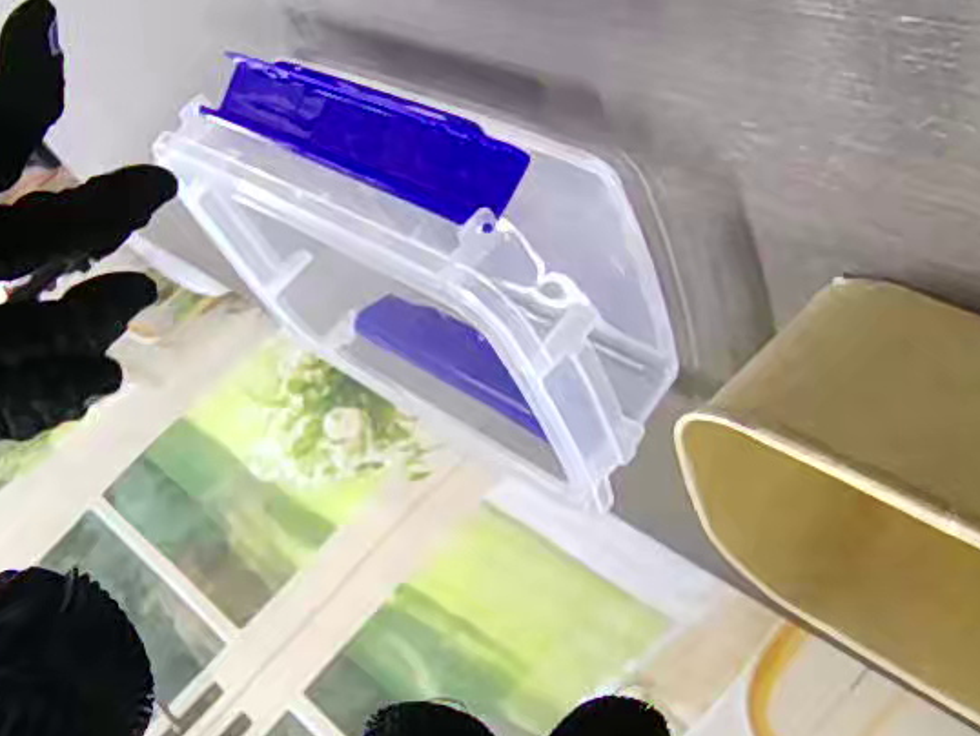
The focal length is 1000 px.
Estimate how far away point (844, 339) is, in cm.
25.2
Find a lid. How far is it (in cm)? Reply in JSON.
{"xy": [423, 232], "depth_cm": 29.5}
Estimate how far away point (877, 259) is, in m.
0.254
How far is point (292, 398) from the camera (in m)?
0.800
